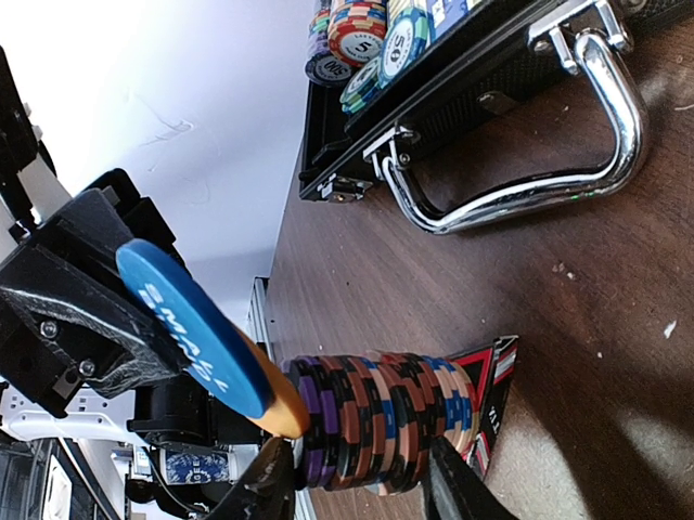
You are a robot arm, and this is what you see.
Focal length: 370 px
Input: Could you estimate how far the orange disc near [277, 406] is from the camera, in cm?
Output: 7cm
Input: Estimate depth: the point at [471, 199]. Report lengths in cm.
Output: 12cm
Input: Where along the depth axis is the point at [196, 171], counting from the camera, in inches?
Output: 17in
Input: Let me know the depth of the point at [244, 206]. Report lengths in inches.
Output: 19in
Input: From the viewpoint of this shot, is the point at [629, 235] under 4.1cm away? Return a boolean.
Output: false
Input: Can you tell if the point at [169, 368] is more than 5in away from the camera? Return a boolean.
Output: false
